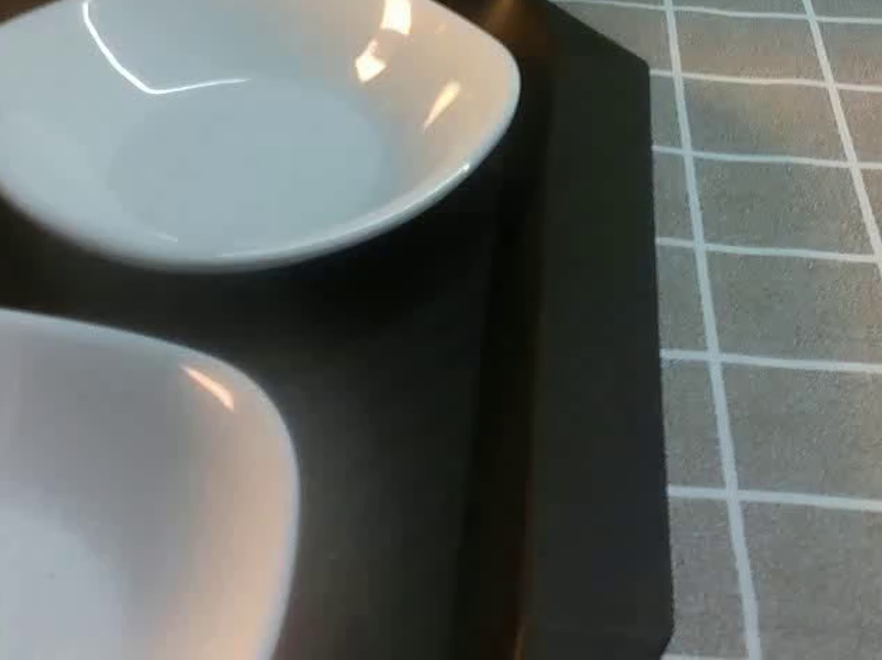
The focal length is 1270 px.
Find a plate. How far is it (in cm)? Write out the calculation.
Location: (241, 105)
Endpoints: (4, 196), (469, 24)
Size in pixels = √((469 − 4)² + (196 − 24)²) = 496 px
True size ≈ 13.9 cm
Depth = focal length × true size / size in pixels = 1270 × 13.9 / 496 = 35.6 cm
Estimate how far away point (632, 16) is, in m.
0.46
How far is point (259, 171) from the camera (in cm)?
35.8
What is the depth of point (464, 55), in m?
0.37
